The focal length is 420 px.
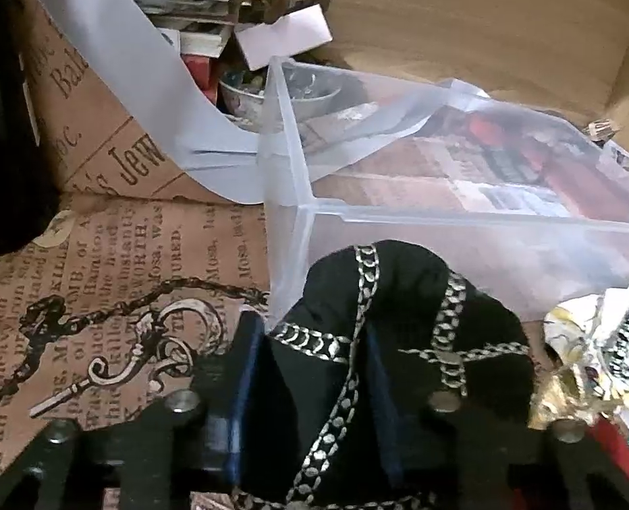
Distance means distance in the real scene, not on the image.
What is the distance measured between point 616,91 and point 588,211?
30.7 centimetres

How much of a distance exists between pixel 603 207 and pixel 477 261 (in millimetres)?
195

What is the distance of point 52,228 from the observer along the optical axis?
205 millimetres

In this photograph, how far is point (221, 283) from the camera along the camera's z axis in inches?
7.96

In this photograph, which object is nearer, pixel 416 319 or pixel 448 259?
pixel 416 319

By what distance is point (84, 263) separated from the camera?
0.192 meters

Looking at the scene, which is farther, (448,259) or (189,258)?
(189,258)

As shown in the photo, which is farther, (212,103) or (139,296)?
(212,103)

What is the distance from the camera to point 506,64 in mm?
409

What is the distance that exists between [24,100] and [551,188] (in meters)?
0.418

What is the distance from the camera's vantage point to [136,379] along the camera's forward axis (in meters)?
0.151

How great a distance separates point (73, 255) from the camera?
19.4cm

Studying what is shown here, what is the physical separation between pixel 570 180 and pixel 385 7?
242 mm

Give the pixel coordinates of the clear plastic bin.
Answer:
[477, 222]

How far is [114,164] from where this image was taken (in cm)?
20.7

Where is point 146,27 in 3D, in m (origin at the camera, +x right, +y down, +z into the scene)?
(-0.107, -0.142, 0.218)

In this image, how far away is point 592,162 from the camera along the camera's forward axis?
0.269 metres

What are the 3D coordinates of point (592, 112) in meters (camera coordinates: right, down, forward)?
(0.394, -0.192, 0.465)
